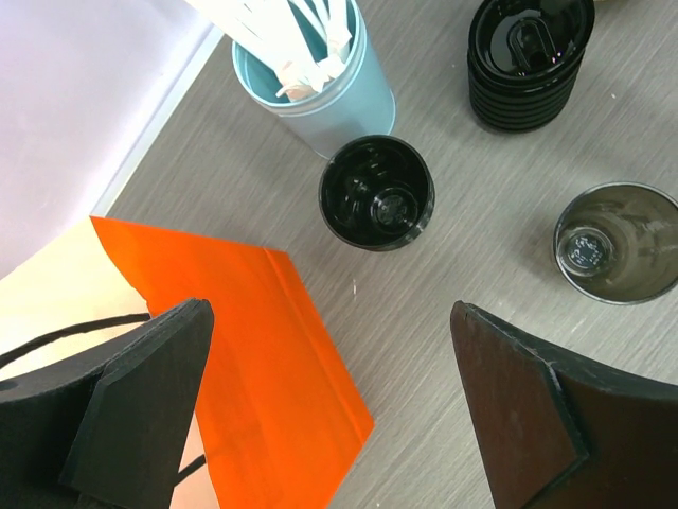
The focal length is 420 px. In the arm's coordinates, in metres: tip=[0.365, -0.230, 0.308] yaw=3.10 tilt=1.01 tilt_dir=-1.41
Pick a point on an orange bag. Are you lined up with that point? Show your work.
Orange bag: pixel (286, 423)
Going straight down, the gripper lands at: (420, 302)
Offset right in the picture ≈ -0.068 m
Offset up in the picture ≈ -0.077 m
Picture right, in the arm's axes = (cos(yaw), sin(yaw)) = (cos(3.10), sin(3.10)) = (-0.999, 0.042)
Picture up, in the arm's axes = (-sin(yaw), cos(yaw)) = (-0.042, -0.999)
Move = offset right · picture right + offset up · picture up = -0.068 · (-0.999, 0.042) + (-0.077) · (-0.042, -0.999) = (0.071, 0.074) m
Goal = tip + move = (0.365, -0.230) + (0.071, 0.074) = (0.436, -0.156) m
Distance to move = √(0.071² + 0.074²) = 0.103 m
Lined up (within 0.02 m)? 0.103 ≥ 0.02, so no
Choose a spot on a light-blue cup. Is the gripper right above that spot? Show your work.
Light-blue cup: pixel (354, 108)
Going straight down, the gripper lands at: (420, 302)
Offset right in the picture ≈ -0.040 m
Offset up in the picture ≈ 0.163 m
Picture right, in the arm's axes = (cos(yaw), sin(yaw)) = (cos(3.10), sin(3.10)) = (-0.999, 0.042)
Picture up, in the arm's axes = (-sin(yaw), cos(yaw)) = (-0.042, -0.999)
Move = offset right · picture right + offset up · picture up = -0.040 · (-0.999, 0.042) + 0.163 · (-0.042, -0.999) = (0.033, -0.165) m
Goal = tip + move = (0.365, -0.230) + (0.033, -0.165) = (0.398, -0.395) m
Distance to move = √(0.033² + (-0.165)²) = 0.168 m
Lined up (within 0.02 m)? 0.168 ≥ 0.02, so no
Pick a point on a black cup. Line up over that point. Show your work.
Black cup: pixel (525, 42)
Going straight down, the gripper lands at: (420, 302)
Offset right in the picture ≈ 0.100 m
Offset up in the picture ≈ 0.214 m
Picture right, in the arm's axes = (cos(yaw), sin(yaw)) = (cos(3.10), sin(3.10)) = (-0.999, 0.042)
Picture up, in the arm's axes = (-sin(yaw), cos(yaw)) = (-0.042, -0.999)
Move = offset right · picture right + offset up · picture up = 0.100 · (-0.999, 0.042) + 0.214 · (-0.042, -0.999) = (-0.109, -0.210) m
Goal = tip + move = (0.365, -0.230) + (-0.109, -0.210) = (0.256, -0.440) m
Distance to move = √((-0.109)² + (-0.210)²) = 0.237 m
Already lined up (within 0.02 m)? 0.237 ≥ 0.02, so no
